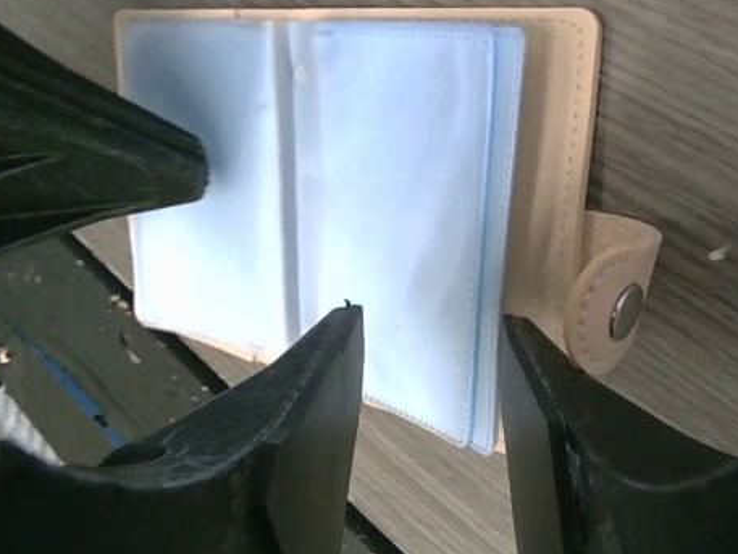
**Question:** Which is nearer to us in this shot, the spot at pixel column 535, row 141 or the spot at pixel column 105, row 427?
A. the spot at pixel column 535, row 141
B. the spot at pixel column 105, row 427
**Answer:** A.

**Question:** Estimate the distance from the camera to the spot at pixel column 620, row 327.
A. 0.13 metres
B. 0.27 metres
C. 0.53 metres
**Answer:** A.

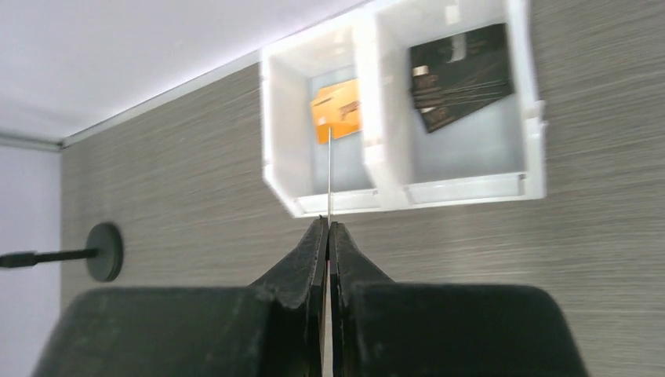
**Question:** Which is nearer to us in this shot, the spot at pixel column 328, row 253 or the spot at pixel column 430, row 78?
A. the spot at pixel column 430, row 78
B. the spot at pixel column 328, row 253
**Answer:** B.

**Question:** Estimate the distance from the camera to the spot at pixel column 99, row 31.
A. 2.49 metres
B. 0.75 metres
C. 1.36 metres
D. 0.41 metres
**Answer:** D.

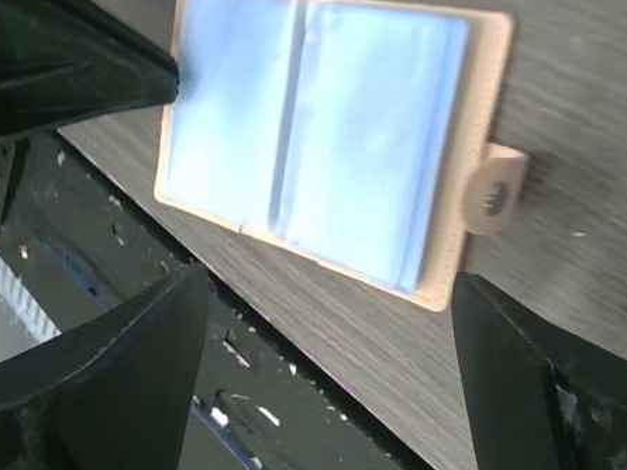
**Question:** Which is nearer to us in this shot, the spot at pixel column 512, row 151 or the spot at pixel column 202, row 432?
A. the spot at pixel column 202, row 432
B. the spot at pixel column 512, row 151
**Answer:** B.

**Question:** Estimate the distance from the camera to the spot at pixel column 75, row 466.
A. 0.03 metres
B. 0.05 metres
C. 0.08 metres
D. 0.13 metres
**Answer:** C.

